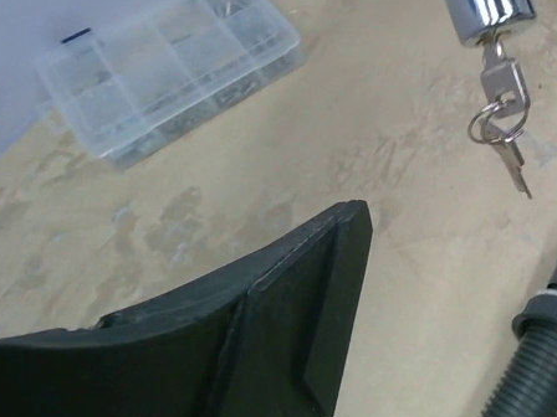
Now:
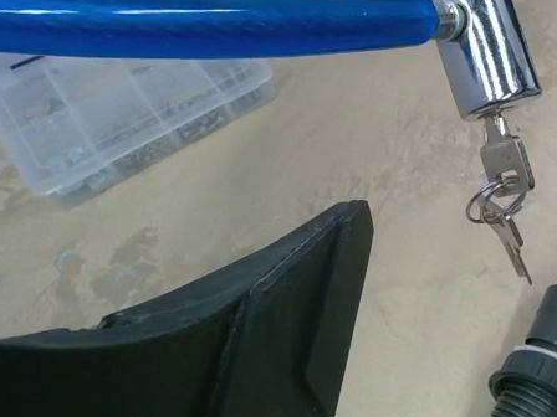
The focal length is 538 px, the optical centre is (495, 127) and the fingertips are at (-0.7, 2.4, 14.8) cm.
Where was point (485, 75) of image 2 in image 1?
[481, 0]
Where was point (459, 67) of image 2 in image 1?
out of view
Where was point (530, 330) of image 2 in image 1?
[551, 276]
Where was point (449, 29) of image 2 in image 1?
out of view
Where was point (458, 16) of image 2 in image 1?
out of view
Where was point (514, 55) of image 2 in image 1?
out of view
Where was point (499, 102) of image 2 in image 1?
[495, 26]
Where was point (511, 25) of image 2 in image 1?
out of view
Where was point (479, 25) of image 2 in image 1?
out of view
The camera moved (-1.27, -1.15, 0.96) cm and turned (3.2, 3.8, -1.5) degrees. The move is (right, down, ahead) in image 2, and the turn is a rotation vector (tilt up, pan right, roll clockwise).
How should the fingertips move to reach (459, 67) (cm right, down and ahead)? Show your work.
In image 1: out of view, so can't triangulate
Depth ≈ 14.8 cm
Right of the camera = (x - centre x) * depth / focal length = (459 - 495) * 14.8 / 538 = -1.0 cm
Down from the camera = (y - centre y) * depth / focal length = (67 - 127) * 14.8 / 538 = -1.7 cm
Offset = (right, down, depth) - fingertips = (-1.0, -1.7, 14.8) - (-0.7, 2.4, 14.8) = (-0.3, -4.1, 0.0) cm
Between the fingers? no
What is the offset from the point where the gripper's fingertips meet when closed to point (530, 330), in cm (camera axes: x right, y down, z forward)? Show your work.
In image 1: (551, 276)
Lens distortion: small
Corrected for the turn = (551, 276) rotated by (-3.2, -3.8, 1.5) degrees = (511, 309)
Disparity in y = 309 - 330 = -21 px
Pixels from centre = 309 - 127 = 182 px
Depth = (focal length * move down - pixels from centre * move ahead) / disparity = (538 * (-1.15) - 182 * 0.96) / (-21) = (-618.7 - 174.72) / (-21) = -793.42 / (-21) = 37.8 cm
Right of the camera = (x - centre x) * depth / focal length = (530 - 495) * 37.8 / 538 = 2.5 cm
Down from the camera = (y - centre y) * depth / focal length = (330 - 127) * 37.8 / 538 = 14.3 cm
Offset = (right, down, depth) - fingertips = (2.5, 14.3, 37.8) - (-0.7, 2.4, 14.8) = (3.2, 11.9, 23.0) cm
Between the fingers? no
